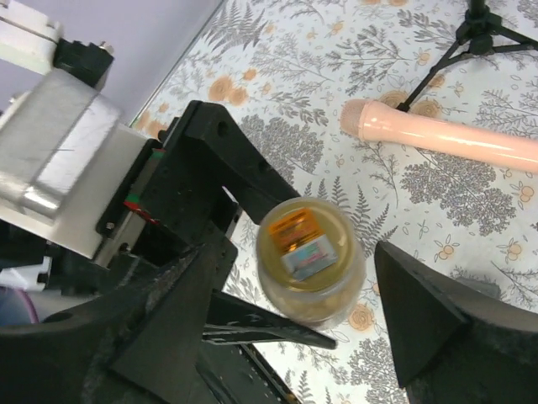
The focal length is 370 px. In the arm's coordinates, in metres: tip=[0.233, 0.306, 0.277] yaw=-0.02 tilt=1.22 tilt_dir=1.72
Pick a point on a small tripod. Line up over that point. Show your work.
Small tripod: pixel (482, 25)
Spot straight below the gripper: (294, 250)
Offset right in the image ≈ 0.108 m
Offset up in the image ≈ 0.250 m
Image right, in the arm's axes = (cos(yaw), sin(yaw)) = (cos(-0.02), sin(-0.02)) = (1.000, -0.020)
Image up, in the arm's axes = (-sin(yaw), cos(yaw)) = (0.020, 1.000)
Move = offset right × image right + offset up × image up = 0.108 × (1.000, -0.020) + 0.250 × (0.020, 1.000) = (0.113, 0.248) m
New position = tip + move = (0.233, 0.306) + (0.113, 0.248) = (0.346, 0.554) m
Distance to move = √(0.113² + 0.248²) = 0.273 m
Lined up before the move (within 0.02 m)? 0.273 ≥ 0.02, so no
